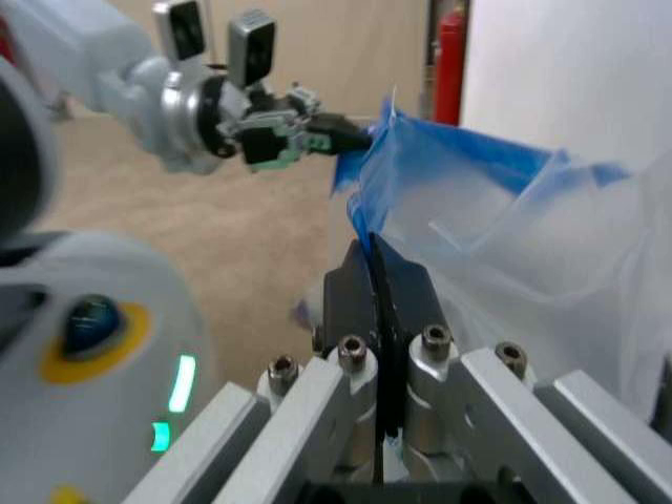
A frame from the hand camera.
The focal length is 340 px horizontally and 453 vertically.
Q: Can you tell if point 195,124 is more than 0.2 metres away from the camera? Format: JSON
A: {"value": true}
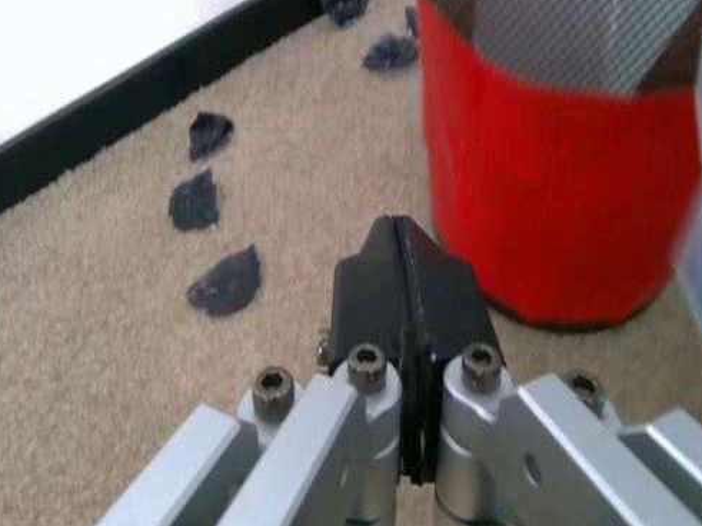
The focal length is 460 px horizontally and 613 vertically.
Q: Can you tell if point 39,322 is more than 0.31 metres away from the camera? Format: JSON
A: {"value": true}
